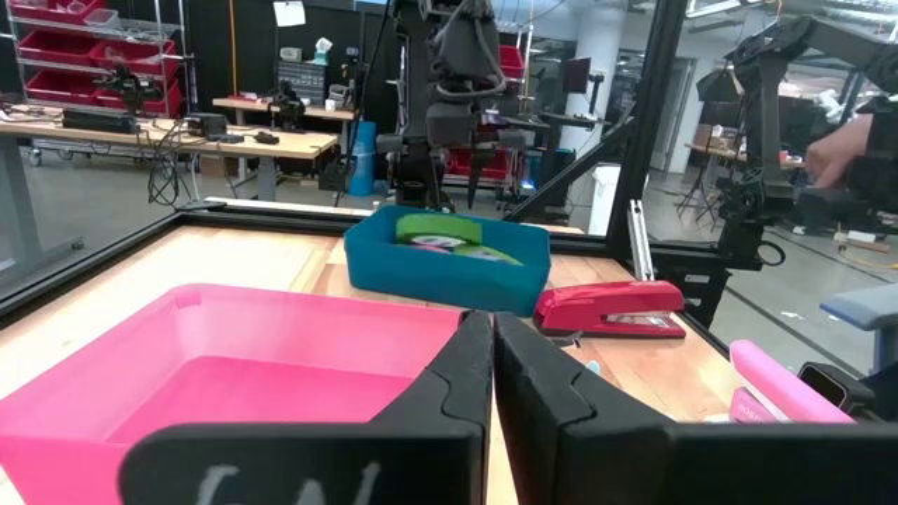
1. Where does the pink stapler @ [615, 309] lie, in metres, relative to the point between the gripper's closed fingertips? Use camera axes x right, y up, z backward.
[0.171, -0.040, -0.397]
